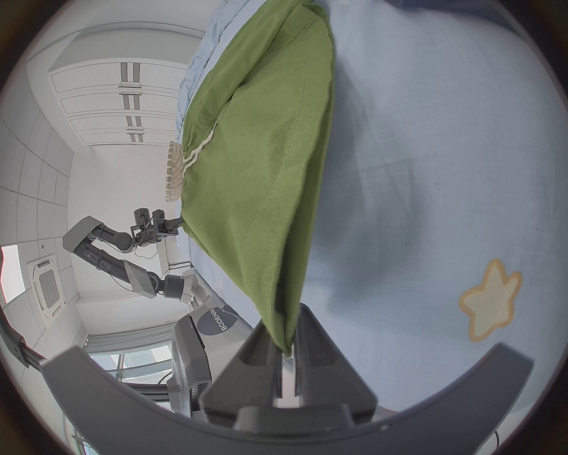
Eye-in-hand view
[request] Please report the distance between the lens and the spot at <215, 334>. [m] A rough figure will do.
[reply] 0.20 m
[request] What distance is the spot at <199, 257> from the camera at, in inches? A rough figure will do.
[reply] 15 in
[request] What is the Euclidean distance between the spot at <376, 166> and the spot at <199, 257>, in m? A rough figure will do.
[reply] 0.44 m
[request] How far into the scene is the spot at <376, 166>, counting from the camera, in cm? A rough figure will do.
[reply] 6 cm
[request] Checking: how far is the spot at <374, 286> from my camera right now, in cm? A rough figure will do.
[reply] 7 cm
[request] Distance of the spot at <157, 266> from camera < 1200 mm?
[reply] No
